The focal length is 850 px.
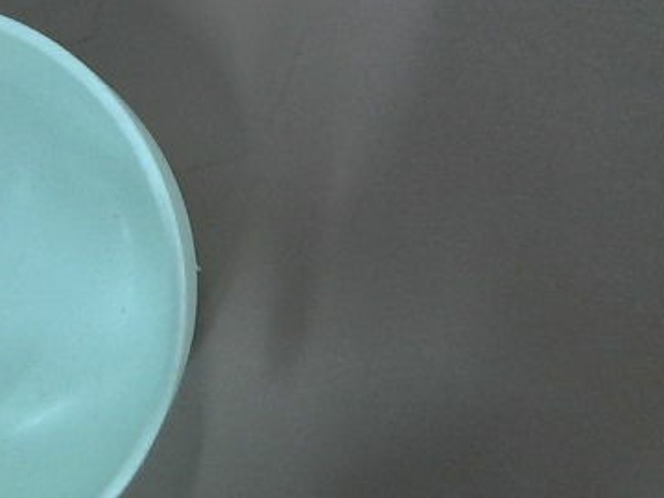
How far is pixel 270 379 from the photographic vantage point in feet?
0.757

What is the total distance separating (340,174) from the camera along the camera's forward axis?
22.2cm

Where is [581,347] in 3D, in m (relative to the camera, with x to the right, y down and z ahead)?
(0.063, 0.024, 0.218)

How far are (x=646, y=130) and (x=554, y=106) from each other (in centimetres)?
2.3

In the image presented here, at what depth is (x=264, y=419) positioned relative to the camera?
0.232 meters

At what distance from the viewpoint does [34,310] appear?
0.224 metres

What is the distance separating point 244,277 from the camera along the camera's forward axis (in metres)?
0.229

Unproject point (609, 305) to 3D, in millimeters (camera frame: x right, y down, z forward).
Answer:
(69, 14, 216)

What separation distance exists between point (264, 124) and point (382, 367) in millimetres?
71

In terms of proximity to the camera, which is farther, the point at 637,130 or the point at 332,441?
the point at 332,441

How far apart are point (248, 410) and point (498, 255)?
0.078m

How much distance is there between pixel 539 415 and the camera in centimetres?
22.2

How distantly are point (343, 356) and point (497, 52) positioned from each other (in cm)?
8.8

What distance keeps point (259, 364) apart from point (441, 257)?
0.056m

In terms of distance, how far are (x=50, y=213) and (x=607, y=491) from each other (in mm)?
159

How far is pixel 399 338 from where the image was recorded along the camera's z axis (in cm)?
22.5

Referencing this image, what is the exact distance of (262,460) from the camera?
9.19 inches

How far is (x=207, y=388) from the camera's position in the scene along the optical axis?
23.4 centimetres

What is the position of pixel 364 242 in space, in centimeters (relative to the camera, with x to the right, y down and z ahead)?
(0.8, -0.2, 22.3)
